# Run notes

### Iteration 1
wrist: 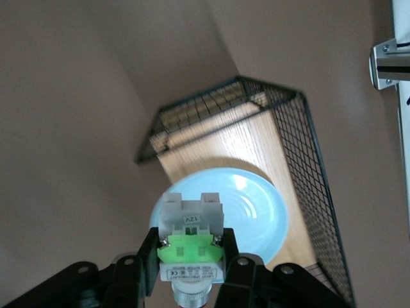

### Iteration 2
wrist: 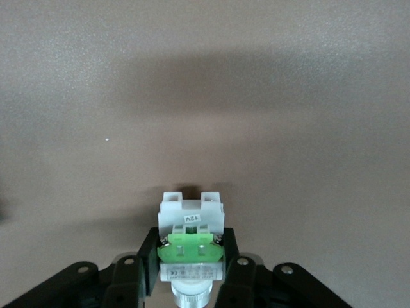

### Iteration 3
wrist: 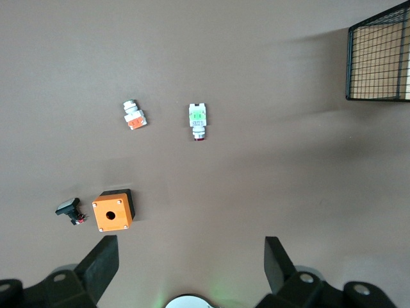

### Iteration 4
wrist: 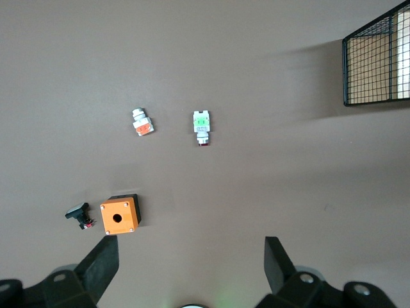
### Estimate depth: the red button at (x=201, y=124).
58.5 cm

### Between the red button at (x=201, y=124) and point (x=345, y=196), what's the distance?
41.2 cm

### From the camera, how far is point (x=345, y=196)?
63.6 cm

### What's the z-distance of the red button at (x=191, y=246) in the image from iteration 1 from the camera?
13.6 cm

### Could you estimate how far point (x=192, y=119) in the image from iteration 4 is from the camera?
61.3 cm

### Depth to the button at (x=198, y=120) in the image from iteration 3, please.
55.4 cm

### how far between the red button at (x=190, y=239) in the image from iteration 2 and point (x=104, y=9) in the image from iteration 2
12.5 cm

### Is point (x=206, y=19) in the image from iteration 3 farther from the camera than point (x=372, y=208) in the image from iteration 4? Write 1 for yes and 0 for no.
0

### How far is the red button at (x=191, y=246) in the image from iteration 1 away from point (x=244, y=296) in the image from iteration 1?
5.4 cm

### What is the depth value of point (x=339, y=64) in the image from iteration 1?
44.0 cm

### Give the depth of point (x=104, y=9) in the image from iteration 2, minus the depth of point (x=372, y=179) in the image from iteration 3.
-50.7 cm

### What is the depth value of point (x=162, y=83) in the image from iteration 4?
60.0 cm

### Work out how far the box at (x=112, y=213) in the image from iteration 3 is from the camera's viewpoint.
58.3 cm

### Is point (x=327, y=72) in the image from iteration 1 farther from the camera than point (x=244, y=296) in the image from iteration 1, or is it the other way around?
Point (x=327, y=72) in the image from iteration 1

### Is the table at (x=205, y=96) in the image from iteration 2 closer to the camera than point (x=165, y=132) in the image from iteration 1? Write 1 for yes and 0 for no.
1

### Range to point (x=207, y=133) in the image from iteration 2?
14.7 cm

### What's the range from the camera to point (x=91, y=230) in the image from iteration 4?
66.3 cm

